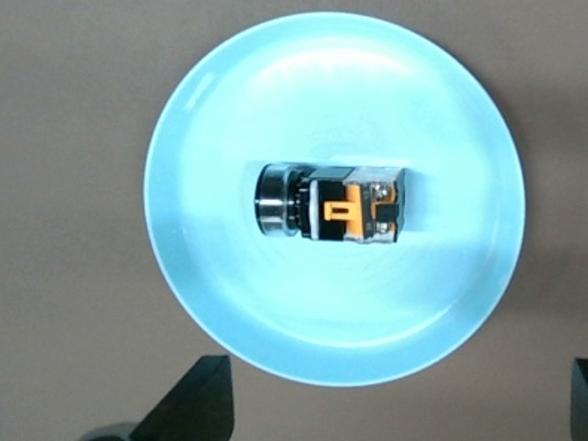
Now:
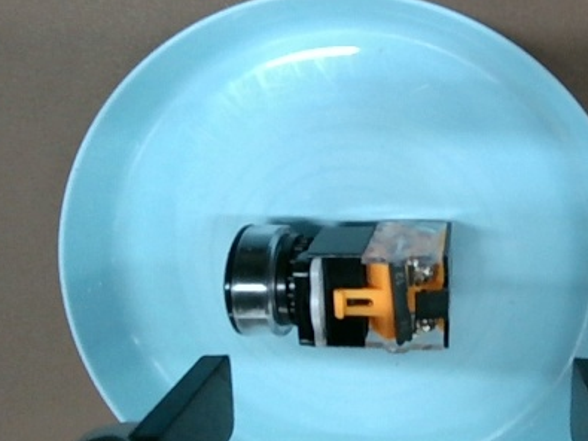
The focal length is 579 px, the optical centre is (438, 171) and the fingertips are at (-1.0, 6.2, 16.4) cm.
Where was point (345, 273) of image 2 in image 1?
[332, 190]
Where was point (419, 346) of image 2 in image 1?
[377, 241]
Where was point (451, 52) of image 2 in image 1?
[408, 57]
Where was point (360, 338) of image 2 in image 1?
[340, 235]
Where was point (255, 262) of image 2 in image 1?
[274, 186]
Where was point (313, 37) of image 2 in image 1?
[318, 43]
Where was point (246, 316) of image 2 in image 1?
[268, 220]
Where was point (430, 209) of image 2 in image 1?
[392, 159]
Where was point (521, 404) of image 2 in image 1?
[449, 297]
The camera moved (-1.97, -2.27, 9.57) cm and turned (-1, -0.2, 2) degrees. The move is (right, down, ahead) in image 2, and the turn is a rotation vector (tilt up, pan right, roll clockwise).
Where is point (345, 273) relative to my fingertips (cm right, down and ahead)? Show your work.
Same point in image 1: (332, 190)
Lens distortion: small
Corrected for the turn = (332, 190) rotated by (1, 0.2, -2) degrees = (335, 184)
Disparity in y = 184 - 273 = -89 px
Pixels from centre = 184 - 171 = 13 px
Depth = (focal length * move down - pixels from centre * move ahead) / disparity = (579 * (-2.27) - 13 * 9.57) / (-89) = (-1314.33 - 124.41) / (-89) = -1438.74 / (-89) = 16.2 cm
Right of the camera = (x - centre x) * depth / focal length = (345 - 438) * 16.2 / 579 = -2.6 cm
Down from the camera = (y - centre y) * depth / focal length = (273 - 171) * 16.2 / 579 = 2.9 cm
Offset = (right, down, depth) - fingertips = (-2.6, 2.9, 16.2) - (-1.0, 6.2, 16.4) = (-1.6, -3.3, -0.2) cm
Between the fingers? no
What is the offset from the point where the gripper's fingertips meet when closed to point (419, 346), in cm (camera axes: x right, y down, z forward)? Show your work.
Same point in image 1: (377, 241)
Lens distortion: small
Corrected for the turn = (377, 241) rotated by (1, 0.2, -2) degrees = (381, 233)
Disparity in y = 233 - 346 = -113 px
Pixels from centre = 233 - 171 = 62 px
Depth = (focal length * move down - pixels from centre * move ahead) / disparity = (579 * (-2.27) - 62 * 9.57) / (-113) = (-1314.33 - 593.34) / (-113) = -1907.67 / (-113) = 16.9 cm
Right of the camera = (x - centre x) * depth / focal length = (419 - 438) * 16.9 / 579 = -0.6 cm
Down from the camera = (y - centre y) * depth / focal length = (346 - 171) * 16.9 / 579 = 5.1 cm
Offset = (right, down, depth) - fingertips = (-0.6, 5.1, 16.9) - (-1.0, 6.2, 16.4) = (0.4, -1.1, 0.5) cm
Between the fingers? maybe
